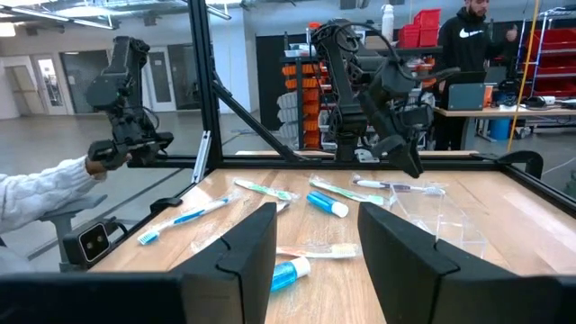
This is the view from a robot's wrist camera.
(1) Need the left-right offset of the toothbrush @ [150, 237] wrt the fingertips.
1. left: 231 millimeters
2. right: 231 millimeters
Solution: 1.
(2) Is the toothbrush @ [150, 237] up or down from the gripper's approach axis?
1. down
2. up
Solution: 1.
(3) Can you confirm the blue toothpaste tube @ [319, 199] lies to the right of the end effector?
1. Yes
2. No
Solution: 1.
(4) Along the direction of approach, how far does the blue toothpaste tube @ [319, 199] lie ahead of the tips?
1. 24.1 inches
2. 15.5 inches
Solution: 2.
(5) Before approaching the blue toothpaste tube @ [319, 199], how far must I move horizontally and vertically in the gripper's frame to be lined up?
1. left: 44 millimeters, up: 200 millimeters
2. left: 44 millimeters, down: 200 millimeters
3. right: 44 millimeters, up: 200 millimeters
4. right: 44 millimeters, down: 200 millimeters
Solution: 4.
